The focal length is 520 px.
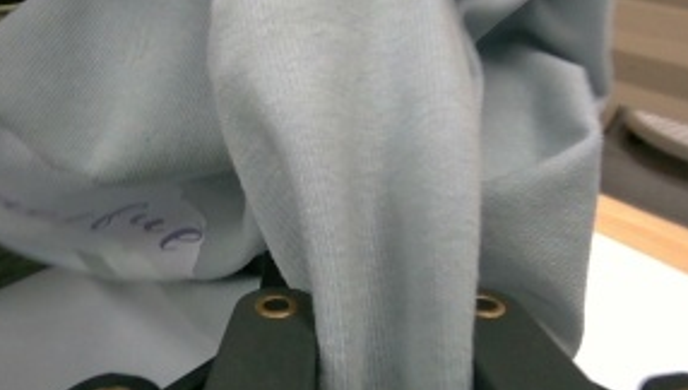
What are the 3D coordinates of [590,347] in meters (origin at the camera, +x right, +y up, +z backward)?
(0.149, -0.093, -0.330)

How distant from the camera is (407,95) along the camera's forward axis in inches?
3.21

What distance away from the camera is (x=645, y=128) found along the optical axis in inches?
67.72

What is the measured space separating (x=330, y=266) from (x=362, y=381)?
1.7 centimetres

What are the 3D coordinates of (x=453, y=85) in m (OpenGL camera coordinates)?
(0.017, 0.017, -0.081)

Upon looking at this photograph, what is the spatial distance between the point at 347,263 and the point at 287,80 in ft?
0.101

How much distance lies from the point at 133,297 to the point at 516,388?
0.325m

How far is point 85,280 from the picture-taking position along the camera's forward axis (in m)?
0.351

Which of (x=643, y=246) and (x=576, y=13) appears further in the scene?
(x=643, y=246)

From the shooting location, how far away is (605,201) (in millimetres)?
505

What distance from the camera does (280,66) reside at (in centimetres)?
8.5

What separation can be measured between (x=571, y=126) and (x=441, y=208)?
0.060m

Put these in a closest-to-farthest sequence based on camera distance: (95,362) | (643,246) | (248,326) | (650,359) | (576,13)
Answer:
1. (248,326)
2. (576,13)
3. (95,362)
4. (650,359)
5. (643,246)

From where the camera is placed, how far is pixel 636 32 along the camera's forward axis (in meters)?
1.243

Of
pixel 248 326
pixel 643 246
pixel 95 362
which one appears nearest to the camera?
pixel 248 326

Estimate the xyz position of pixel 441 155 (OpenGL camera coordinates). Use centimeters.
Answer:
(1.4, 0.6, -7.7)

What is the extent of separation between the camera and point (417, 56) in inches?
3.28

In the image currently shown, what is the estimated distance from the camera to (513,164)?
0.112m

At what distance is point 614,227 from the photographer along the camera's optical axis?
47.0 centimetres

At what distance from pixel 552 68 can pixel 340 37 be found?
0.065 metres

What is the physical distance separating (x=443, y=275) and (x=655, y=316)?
1.141ft

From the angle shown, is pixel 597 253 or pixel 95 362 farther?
pixel 597 253
